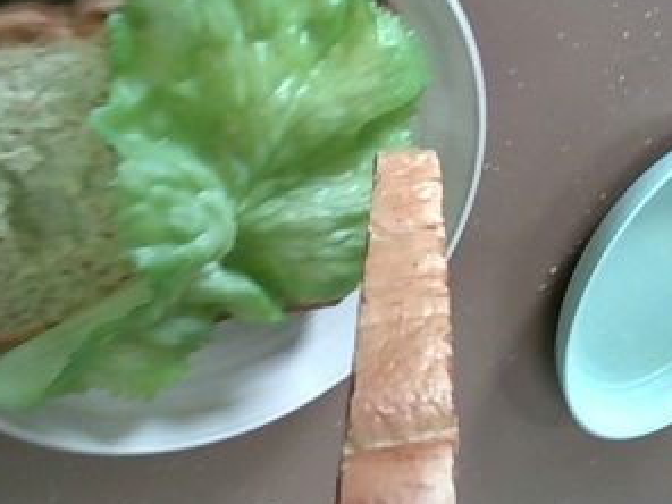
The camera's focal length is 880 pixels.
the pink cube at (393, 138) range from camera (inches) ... can't see any pink cube
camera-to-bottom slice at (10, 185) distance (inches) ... 9.8
